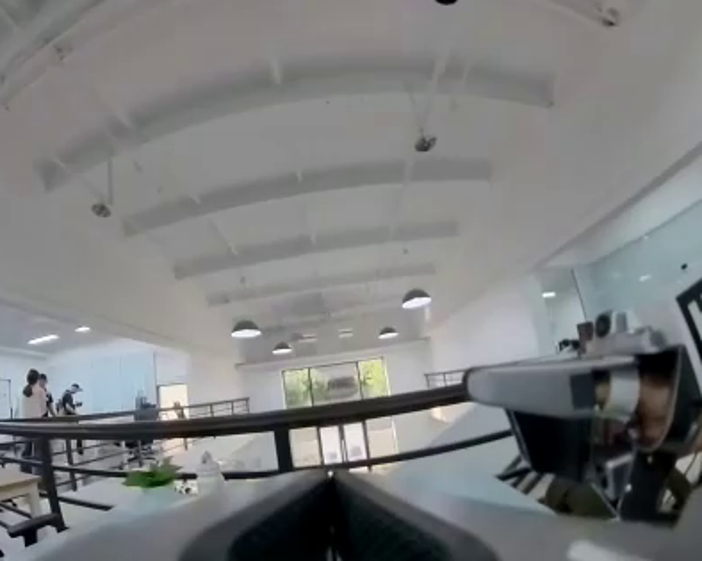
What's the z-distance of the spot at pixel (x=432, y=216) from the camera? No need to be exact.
approximately 5.1 m
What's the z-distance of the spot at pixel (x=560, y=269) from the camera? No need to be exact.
approximately 4.3 m
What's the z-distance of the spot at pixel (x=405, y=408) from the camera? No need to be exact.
approximately 0.9 m
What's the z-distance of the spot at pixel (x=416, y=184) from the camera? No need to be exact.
approximately 4.2 m
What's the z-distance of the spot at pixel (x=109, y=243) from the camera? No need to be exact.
approximately 3.2 m
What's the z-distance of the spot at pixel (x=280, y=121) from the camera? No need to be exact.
approximately 2.8 m
